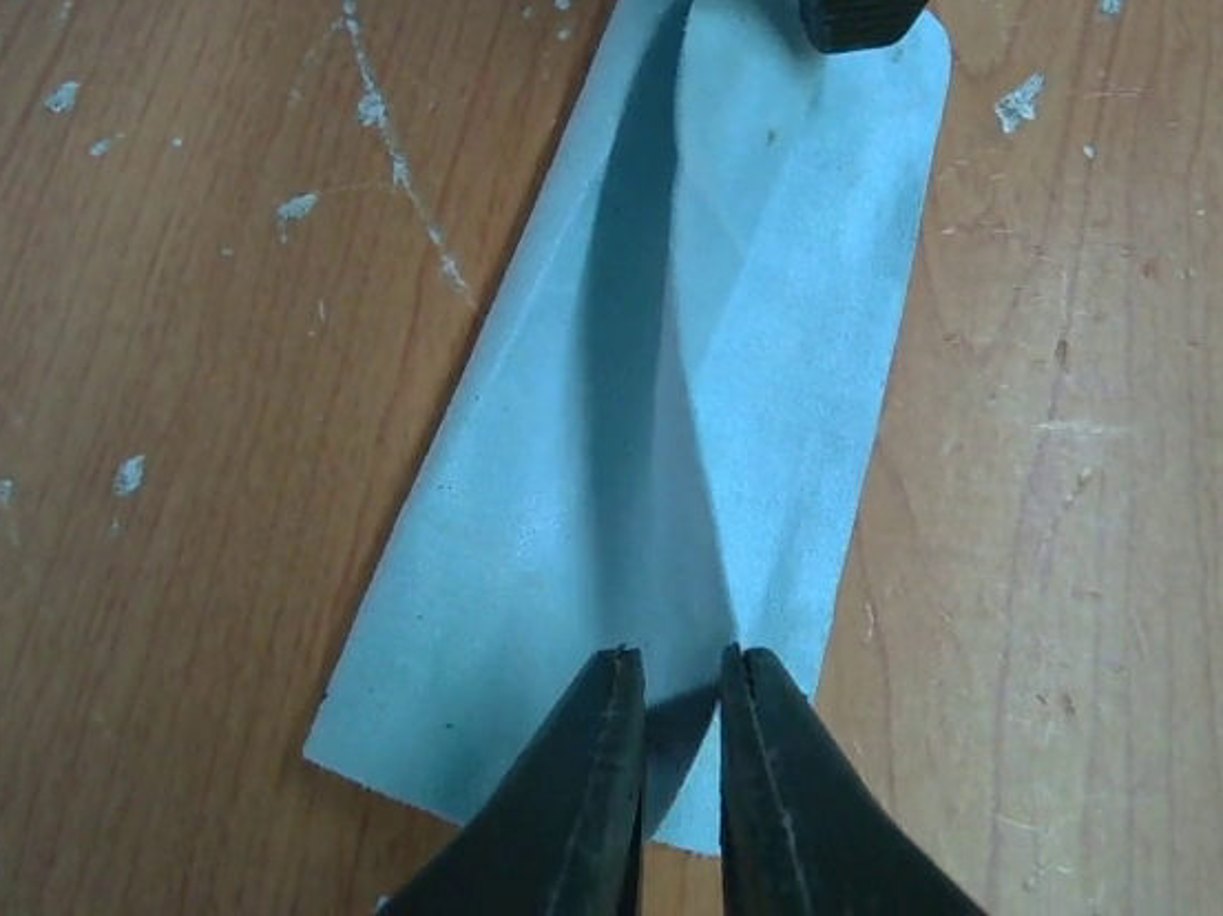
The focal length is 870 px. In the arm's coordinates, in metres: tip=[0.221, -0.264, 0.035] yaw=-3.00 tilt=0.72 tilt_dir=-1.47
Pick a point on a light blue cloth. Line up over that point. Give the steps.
Light blue cloth: at (644, 467)
Spot straight below the gripper: (678, 695)
Offset right in the image ≈ -0.005 m
Offset up in the image ≈ 0.031 m
Image right, in the arm's axes = (cos(yaw), sin(yaw)) = (cos(-3.00), sin(-3.00)) = (-0.990, -0.141)
Image up, in the arm's axes = (-sin(yaw), cos(yaw)) = (0.141, -0.990)
Move = offset right * image right + offset up * image up = -0.005 * (-0.990, -0.141) + 0.031 * (0.141, -0.990) = (0.009, -0.030) m
Target = tip + move = (0.221, -0.264) + (0.009, -0.030) = (0.230, -0.294) m
Distance to move = sqrt(0.009^2 + (-0.030)^2) = 0.031 m
Already lined up (within 0.02 m)? 0.031 >= 0.02, so no
